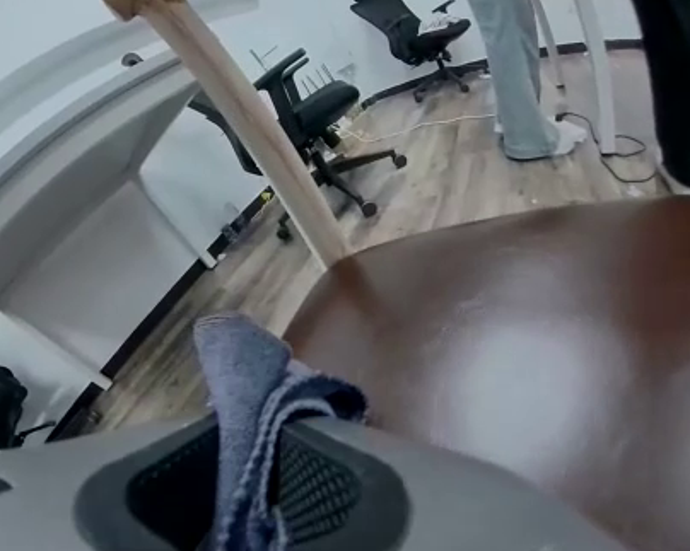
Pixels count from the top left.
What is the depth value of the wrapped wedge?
not in frame
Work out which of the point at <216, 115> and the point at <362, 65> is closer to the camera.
the point at <216, 115>
